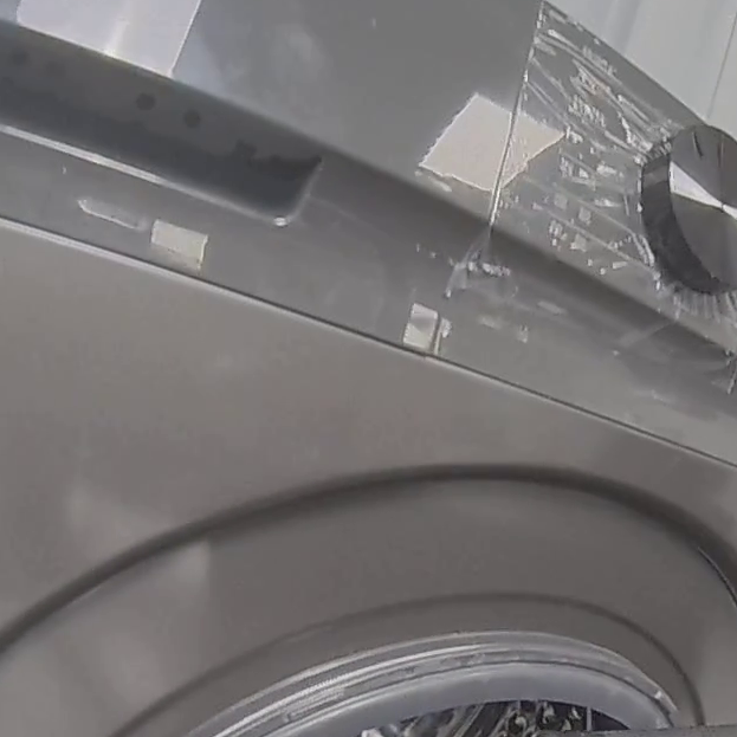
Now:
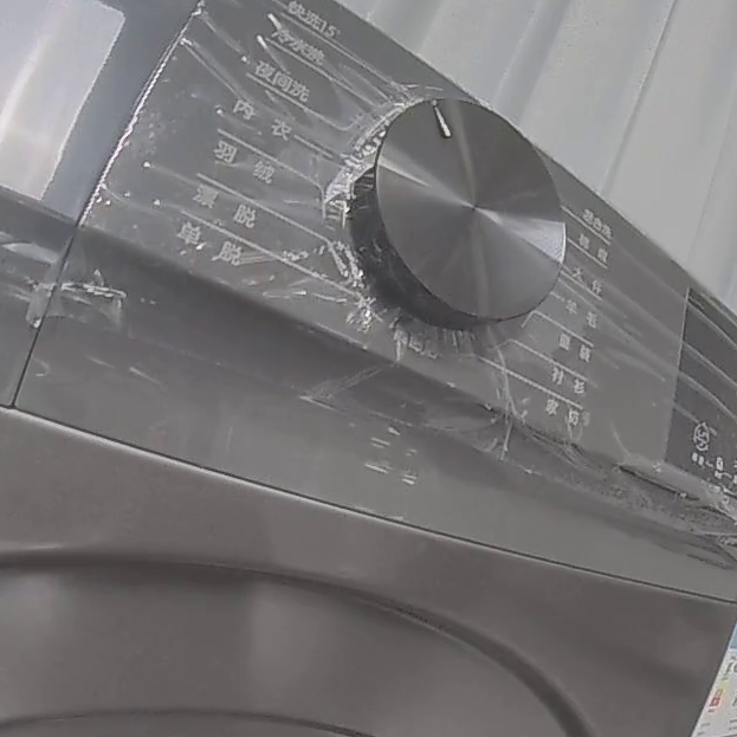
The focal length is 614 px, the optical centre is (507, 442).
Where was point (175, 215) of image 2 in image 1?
[545, 216]
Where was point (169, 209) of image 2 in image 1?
[542, 211]
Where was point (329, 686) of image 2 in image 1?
[602, 574]
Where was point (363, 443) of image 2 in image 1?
[648, 381]
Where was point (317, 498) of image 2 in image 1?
[619, 423]
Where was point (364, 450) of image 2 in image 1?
[649, 386]
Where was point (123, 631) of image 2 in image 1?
[473, 532]
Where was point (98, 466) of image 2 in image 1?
[485, 401]
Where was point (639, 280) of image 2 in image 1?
out of view
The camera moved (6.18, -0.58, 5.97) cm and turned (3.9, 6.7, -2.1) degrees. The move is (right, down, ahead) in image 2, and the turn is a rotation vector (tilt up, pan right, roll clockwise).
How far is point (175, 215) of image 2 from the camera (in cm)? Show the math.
Same point in image 1: (545, 216)
Lens distortion: too large to triangulate
Depth ≈ 11.4 cm
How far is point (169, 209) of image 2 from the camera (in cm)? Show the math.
Same point in image 1: (542, 211)
Lens distortion: too large to triangulate
Depth ≈ 11.3 cm
